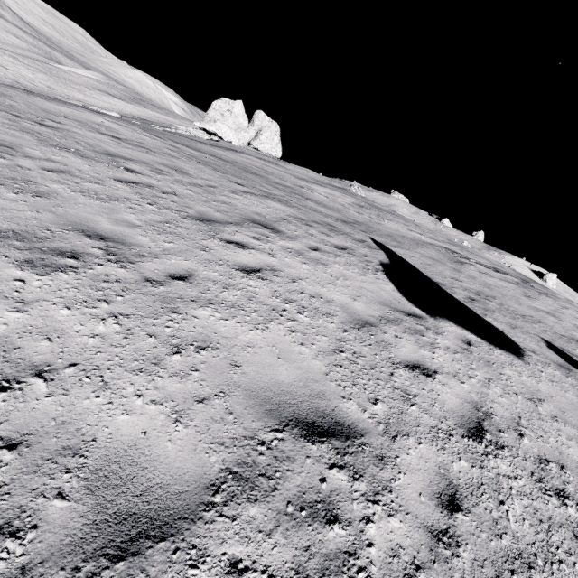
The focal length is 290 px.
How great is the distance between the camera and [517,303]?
1139 cm

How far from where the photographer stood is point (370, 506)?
244 centimetres

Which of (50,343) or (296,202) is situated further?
(296,202)

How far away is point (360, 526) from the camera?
2277 millimetres

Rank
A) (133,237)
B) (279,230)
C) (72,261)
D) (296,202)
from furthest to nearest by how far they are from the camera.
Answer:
(296,202)
(279,230)
(133,237)
(72,261)

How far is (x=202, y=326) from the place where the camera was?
3551 millimetres

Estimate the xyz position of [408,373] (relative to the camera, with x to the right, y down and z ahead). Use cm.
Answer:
(179, 127, 433)

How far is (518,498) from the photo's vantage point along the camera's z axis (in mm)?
3076

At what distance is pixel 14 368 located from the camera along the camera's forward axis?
7.70 ft

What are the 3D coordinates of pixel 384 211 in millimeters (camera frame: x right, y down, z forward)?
(7320, -5932, 22203)

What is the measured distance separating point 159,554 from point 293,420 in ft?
4.70

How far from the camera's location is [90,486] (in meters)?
1.89

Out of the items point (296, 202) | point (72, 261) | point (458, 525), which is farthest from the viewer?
point (296, 202)

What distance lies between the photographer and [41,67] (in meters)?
42.8

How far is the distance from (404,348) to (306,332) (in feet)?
6.16

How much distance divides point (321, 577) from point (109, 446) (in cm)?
173

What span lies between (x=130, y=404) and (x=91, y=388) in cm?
35

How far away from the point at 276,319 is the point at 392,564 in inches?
111

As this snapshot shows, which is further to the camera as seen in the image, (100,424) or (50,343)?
(50,343)

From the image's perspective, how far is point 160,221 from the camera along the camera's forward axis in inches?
222

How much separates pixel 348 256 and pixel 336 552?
22.9ft

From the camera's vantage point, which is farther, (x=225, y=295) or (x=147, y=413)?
(x=225, y=295)

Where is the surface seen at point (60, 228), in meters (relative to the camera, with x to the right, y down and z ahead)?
(-3.34, -0.89, 4.23)
